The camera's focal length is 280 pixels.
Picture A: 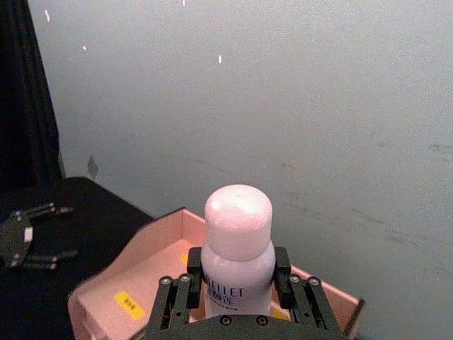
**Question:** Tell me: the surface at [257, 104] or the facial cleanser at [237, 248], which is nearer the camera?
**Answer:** Of the two, the surface at [257, 104] and the facial cleanser at [237, 248], the one nearest the camera is the facial cleanser at [237, 248].

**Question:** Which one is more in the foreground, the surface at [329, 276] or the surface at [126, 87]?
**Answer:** Between the surface at [329, 276] and the surface at [126, 87], the one more in the foreground is the surface at [329, 276].

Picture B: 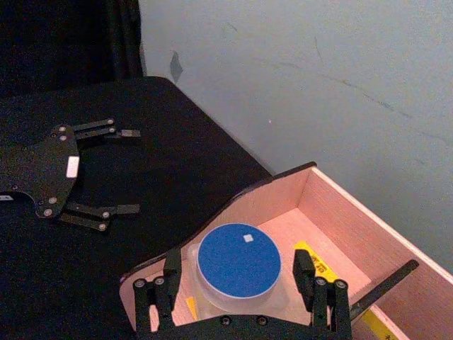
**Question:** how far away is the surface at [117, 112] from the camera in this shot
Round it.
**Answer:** The camera sees the surface at [117, 112] at a depth of 22 inches.

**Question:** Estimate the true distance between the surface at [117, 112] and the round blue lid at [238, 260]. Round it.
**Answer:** The actual distance between the surface at [117, 112] and the round blue lid at [238, 260] is close to 20 inches.

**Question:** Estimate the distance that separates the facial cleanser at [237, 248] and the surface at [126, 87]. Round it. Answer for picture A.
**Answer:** The facial cleanser at [237, 248] and the surface at [126, 87] sit about 22 inches from each other.

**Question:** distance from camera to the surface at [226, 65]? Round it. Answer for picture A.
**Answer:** From where the picture was taken, the surface at [226, 65] is about 17 inches away.

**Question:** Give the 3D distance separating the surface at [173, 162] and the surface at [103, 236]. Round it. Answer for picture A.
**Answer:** The surface at [173, 162] and the surface at [103, 236] sit about 9 inches from each other.

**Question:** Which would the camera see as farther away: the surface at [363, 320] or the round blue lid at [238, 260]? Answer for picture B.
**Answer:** Ranking the surface at [363, 320] and the round blue lid at [238, 260] by depth, the farther comes out as the surface at [363, 320].

